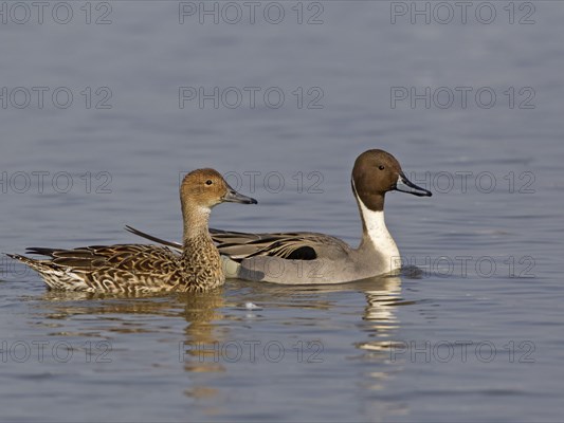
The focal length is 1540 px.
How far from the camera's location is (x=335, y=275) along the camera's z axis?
45.3ft

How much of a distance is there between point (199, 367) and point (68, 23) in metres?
16.0

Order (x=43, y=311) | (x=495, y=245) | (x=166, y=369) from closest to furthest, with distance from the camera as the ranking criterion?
1. (x=166, y=369)
2. (x=43, y=311)
3. (x=495, y=245)

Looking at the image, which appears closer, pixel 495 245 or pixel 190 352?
pixel 190 352

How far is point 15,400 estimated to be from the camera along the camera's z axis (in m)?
9.58

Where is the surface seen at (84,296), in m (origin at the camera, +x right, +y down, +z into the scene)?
(-1.66, 0.71, 12.91)

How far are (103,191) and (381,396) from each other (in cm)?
775

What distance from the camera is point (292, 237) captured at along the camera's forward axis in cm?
1412

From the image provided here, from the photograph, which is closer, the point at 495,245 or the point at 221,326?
the point at 221,326

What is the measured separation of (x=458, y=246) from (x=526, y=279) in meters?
1.56

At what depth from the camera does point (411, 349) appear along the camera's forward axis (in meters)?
10.9

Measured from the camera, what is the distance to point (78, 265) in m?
13.0

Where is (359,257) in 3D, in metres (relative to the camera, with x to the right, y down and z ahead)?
(0.71, 0.42, 14.07)

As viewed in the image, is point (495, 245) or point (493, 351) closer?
point (493, 351)

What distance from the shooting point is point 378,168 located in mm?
14484

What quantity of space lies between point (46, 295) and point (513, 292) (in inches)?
155

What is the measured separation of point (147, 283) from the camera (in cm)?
1302

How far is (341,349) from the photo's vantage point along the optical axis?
10875 mm

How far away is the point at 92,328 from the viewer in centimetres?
1156

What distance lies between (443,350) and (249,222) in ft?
18.1

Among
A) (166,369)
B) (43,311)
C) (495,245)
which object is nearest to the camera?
(166,369)

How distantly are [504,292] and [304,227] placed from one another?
3392mm

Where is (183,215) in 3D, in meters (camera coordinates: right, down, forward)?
(-0.87, 0.03, 13.64)
